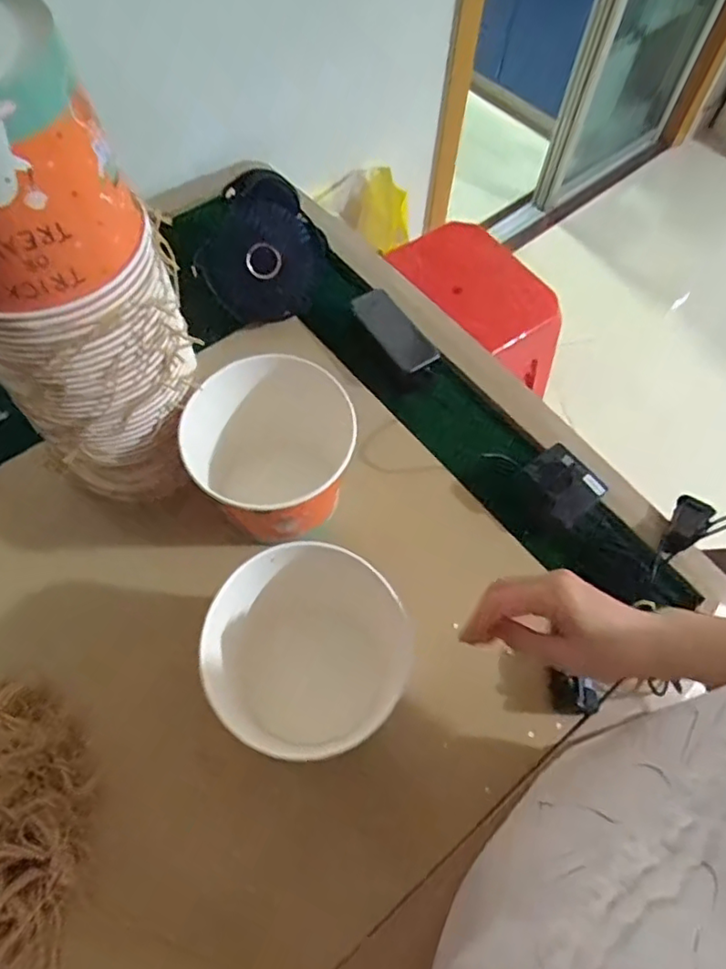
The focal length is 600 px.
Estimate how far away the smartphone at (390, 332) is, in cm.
75.3
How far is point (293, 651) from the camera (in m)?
0.472
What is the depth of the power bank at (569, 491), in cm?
66.4
